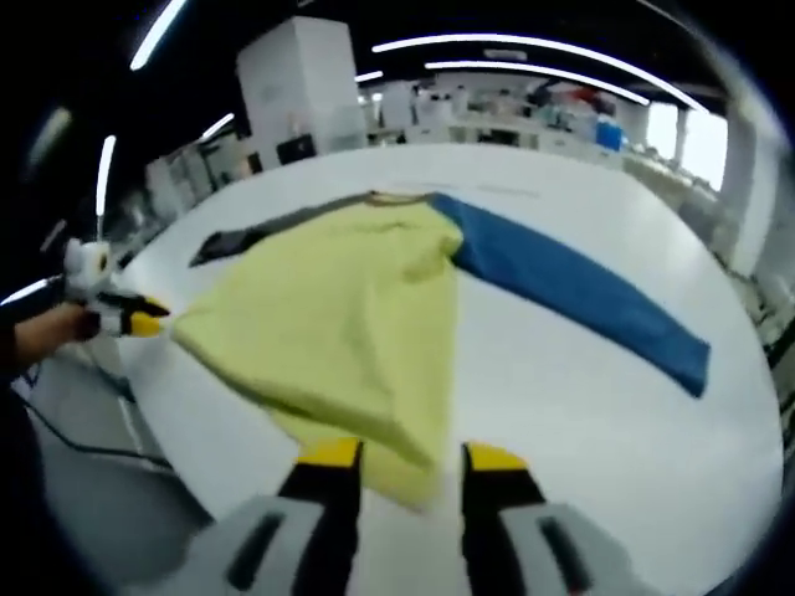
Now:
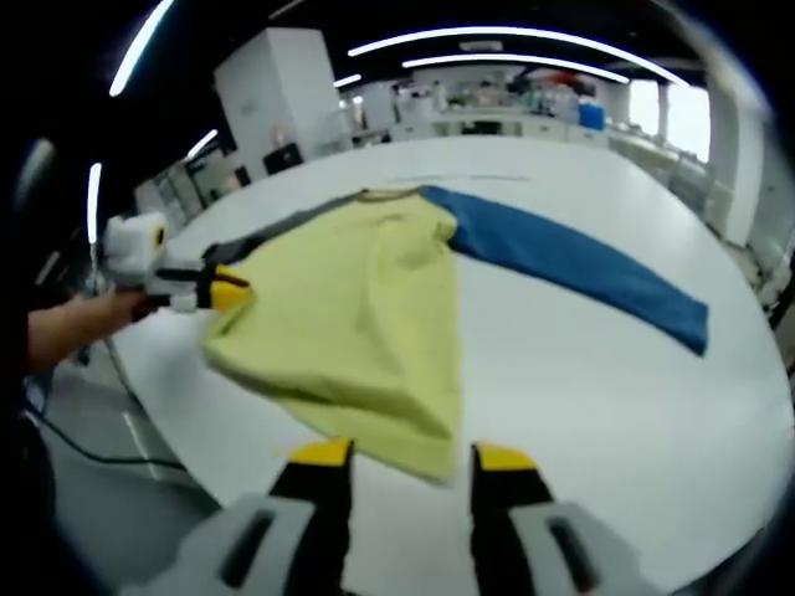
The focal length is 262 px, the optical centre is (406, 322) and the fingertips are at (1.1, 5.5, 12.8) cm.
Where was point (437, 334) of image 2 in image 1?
[430, 356]
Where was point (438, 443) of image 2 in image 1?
[419, 470]
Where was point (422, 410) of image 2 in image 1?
[406, 435]
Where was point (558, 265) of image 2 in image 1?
[561, 291]
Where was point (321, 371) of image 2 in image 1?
[305, 384]
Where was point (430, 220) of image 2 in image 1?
[436, 231]
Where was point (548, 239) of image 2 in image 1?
[553, 262]
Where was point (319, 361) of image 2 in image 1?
[305, 373]
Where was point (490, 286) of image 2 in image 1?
[489, 308]
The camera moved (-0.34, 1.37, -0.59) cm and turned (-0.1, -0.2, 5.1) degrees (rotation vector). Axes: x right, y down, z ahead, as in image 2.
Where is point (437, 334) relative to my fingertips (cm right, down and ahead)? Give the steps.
In image 1: (430, 356)
Lens distortion: small
Corrected for the turn = (430, 356) rotated by (0.1, 0.2, -5.1) degrees = (434, 353)
Parallax in y = 353 - 334 = 19 px
Pixels from centre = 353 - 322 = 31 px
Depth = (focal length · move down - pixels from centre · move ahead) / parallax = (262 · 1.37 - 31 · (-0.59)) / 19 = (358.94 - (-18.29)) / 19 = 377.23 / 19 = 19.9 cm
Right of the camera = (x - centre x) · depth / focal length = (437 - 406) · 19.9 / 262 = 2.4 cm
Down from the camera = (y - centre y) · depth / focal length = (334 - 322) · 19.9 / 262 = 0.9 cm
Offset = (right, down, depth) - fingertips = (2.4, 0.9, 19.9) - (1.1, 5.5, 12.8) = (1.3, -4.6, 7.1) cm
Would closing now pinch that exact spot? no
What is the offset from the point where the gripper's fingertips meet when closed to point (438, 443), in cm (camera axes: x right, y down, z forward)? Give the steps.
In image 1: (419, 470)
Lens distortion: too large to triangulate
Estimated depth ≈ 13.7 cm
Right of the camera ≈ 1.9 cm
Down from the camera ≈ 6.8 cm
Offset = (right, down, depth) - fingertips = (1.9, 6.8, 13.7) - (1.1, 5.5, 12.8) = (0.8, 1.3, 0.9) cm
Would closing now pinch that exact spot? maybe
